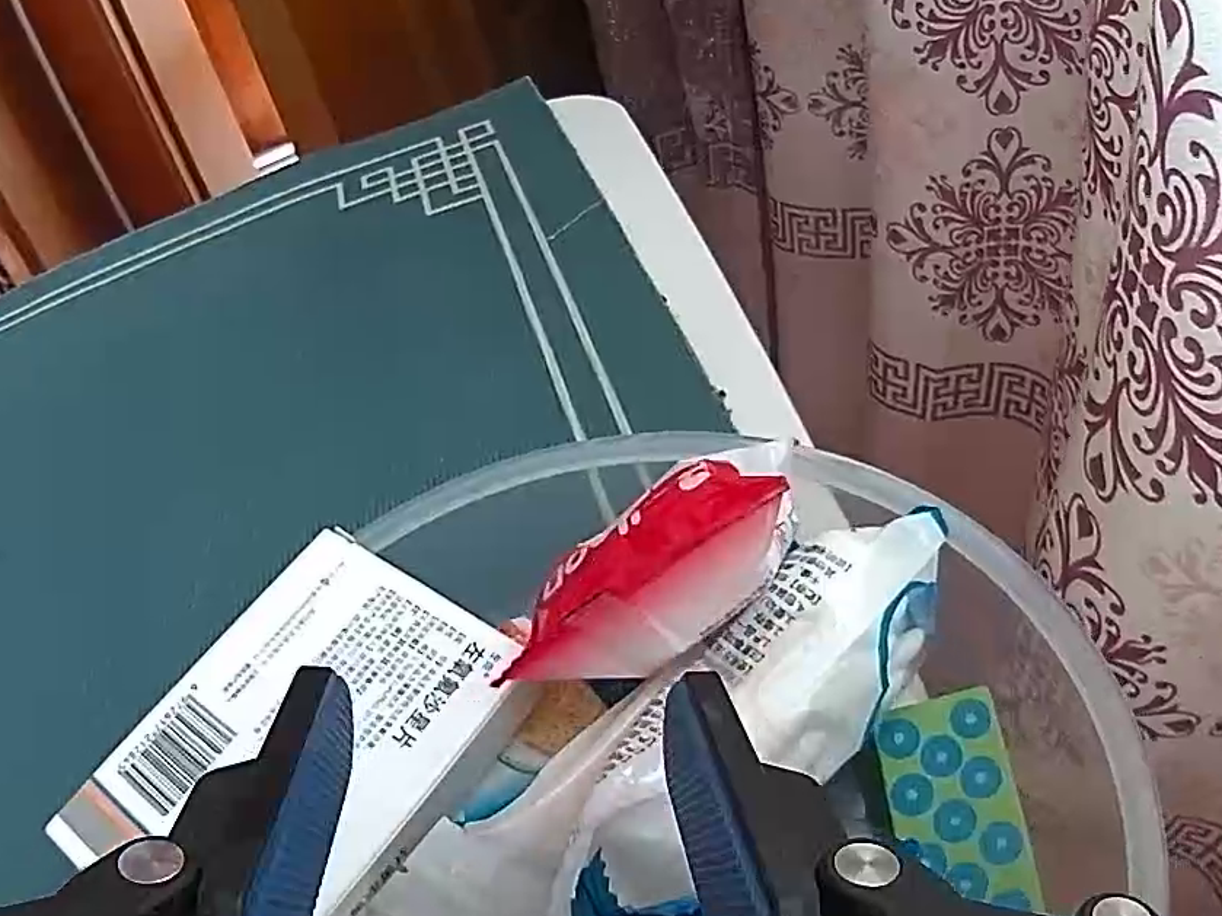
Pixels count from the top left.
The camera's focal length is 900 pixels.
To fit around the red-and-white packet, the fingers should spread 1 inch.
